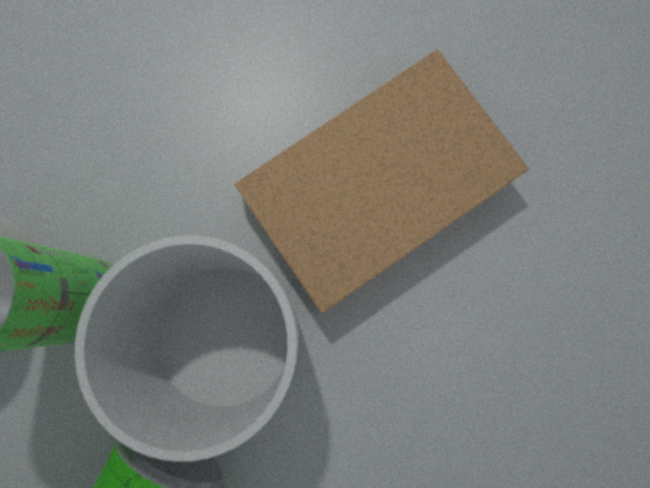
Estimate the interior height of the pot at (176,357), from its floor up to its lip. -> Approx. 9 centimeters.
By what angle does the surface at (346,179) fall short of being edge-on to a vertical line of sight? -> Approx. 90°.
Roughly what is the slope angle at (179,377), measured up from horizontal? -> Approx. 0°.
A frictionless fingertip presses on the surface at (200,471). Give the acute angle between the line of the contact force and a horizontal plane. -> Approx. 0°.
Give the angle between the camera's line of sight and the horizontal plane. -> Approx. 83°.
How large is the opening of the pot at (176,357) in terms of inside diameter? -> Approx. 10 centimeters.
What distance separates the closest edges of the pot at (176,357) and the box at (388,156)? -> Approx. 1 centimeter.
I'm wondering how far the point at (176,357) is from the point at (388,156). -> Approx. 19 centimeters.
